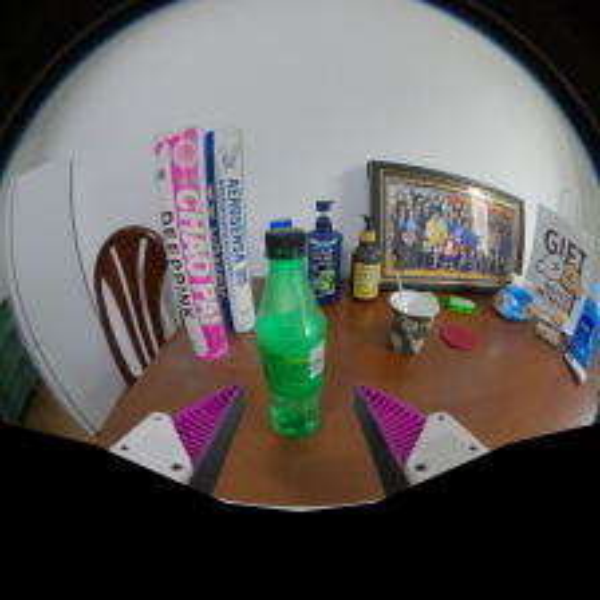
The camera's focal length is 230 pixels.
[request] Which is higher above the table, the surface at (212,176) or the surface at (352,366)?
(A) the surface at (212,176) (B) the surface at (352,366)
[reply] A
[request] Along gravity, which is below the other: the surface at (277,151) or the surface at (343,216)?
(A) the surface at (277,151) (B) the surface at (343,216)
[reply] B
